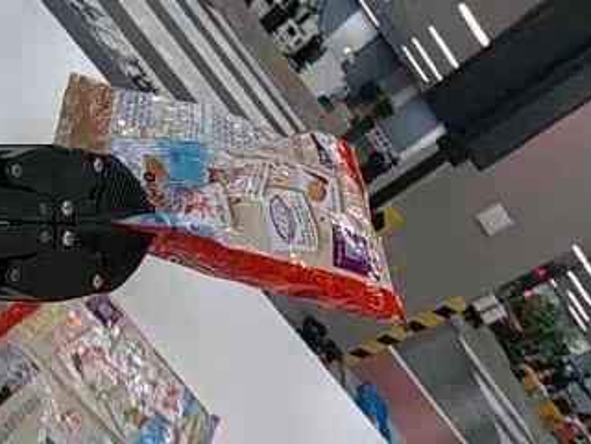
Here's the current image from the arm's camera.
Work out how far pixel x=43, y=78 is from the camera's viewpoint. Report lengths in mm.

About 438 millimeters

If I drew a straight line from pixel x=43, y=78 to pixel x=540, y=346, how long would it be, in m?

About 11.520 meters

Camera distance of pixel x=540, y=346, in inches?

About 383.7 inches

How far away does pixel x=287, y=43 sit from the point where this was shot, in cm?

About 867.4 centimeters

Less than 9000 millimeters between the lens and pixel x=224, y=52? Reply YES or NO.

YES

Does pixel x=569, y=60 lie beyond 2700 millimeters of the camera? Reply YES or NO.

NO

